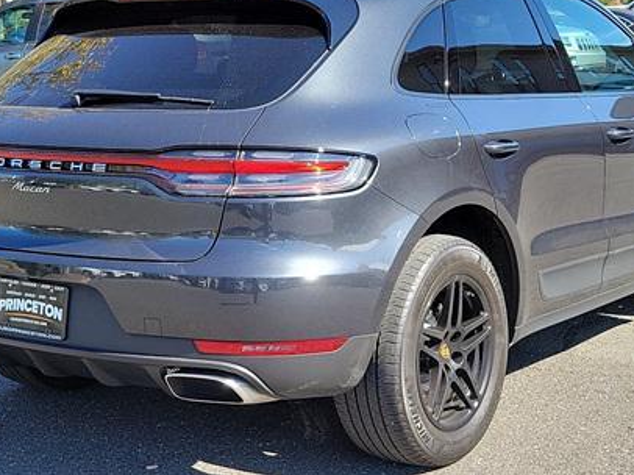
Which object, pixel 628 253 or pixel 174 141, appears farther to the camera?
pixel 628 253

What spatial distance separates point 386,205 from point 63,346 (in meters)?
1.15

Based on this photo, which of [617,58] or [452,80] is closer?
[452,80]

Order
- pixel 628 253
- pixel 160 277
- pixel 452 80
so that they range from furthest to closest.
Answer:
pixel 628 253, pixel 452 80, pixel 160 277

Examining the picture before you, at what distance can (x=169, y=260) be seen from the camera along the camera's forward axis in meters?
3.47

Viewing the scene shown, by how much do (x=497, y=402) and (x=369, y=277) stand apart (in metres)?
0.95

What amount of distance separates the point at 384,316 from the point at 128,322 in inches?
32.4

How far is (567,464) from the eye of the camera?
155 inches

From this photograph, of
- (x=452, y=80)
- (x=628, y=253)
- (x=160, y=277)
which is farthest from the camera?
(x=628, y=253)

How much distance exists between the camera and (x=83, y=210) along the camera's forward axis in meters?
3.63

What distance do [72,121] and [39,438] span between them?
4.43 feet

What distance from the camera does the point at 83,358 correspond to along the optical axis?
3.62 m

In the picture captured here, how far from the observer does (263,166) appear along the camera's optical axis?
3427 mm

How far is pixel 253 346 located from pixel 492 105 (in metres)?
1.43

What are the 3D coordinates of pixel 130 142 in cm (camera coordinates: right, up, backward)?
(-59, 30, -354)

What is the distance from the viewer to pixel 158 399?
15.7 feet

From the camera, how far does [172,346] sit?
3.49m

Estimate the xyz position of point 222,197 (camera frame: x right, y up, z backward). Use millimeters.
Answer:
(-290, 123, -3428)

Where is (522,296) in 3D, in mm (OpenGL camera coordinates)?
(795, -227, -4316)

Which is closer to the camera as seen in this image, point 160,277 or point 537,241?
point 160,277

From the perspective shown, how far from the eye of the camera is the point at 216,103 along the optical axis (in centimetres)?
359

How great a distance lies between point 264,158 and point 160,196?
0.35 m

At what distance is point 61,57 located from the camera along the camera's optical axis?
421 centimetres
